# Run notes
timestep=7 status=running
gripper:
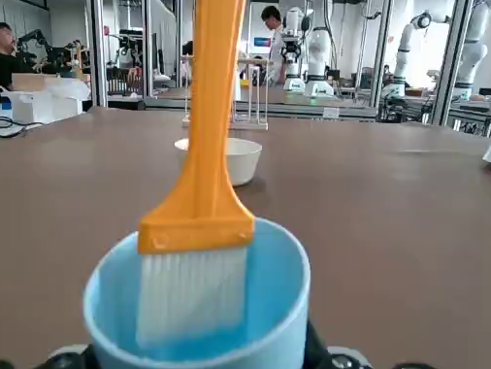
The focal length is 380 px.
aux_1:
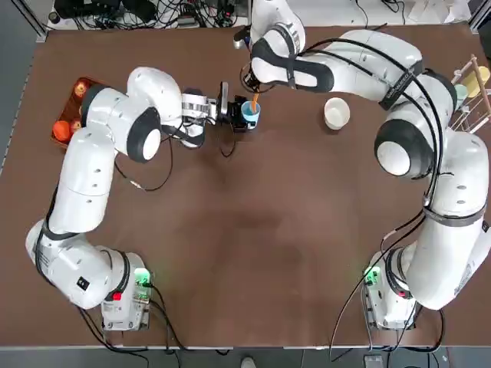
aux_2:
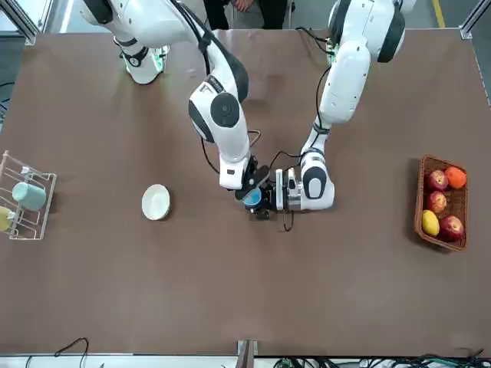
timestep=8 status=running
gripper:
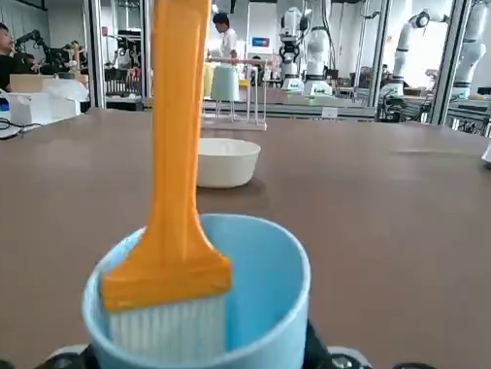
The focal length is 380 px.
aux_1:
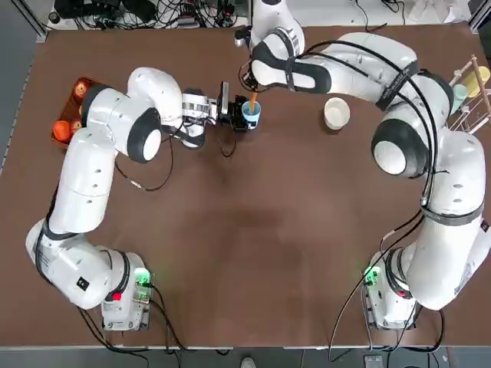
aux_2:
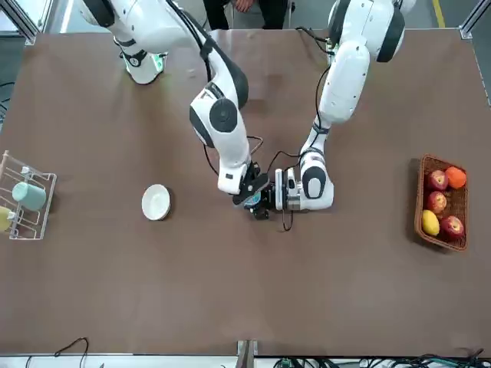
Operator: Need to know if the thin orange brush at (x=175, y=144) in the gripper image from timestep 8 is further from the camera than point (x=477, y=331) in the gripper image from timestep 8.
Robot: No.
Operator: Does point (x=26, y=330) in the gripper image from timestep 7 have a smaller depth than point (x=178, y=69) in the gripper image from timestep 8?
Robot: No.
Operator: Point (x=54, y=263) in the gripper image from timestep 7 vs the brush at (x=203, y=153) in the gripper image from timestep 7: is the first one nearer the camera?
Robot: No.
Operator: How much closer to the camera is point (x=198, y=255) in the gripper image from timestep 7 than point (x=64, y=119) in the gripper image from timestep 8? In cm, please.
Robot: 95.0
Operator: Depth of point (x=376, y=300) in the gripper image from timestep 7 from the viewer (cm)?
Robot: 25.7
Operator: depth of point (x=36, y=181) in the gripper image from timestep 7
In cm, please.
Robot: 47.2
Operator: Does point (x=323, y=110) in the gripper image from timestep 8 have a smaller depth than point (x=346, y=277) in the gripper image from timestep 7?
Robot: No.
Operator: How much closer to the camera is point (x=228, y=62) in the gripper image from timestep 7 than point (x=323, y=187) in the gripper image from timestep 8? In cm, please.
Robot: 41.2
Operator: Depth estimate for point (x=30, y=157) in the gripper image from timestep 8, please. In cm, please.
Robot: 59.7
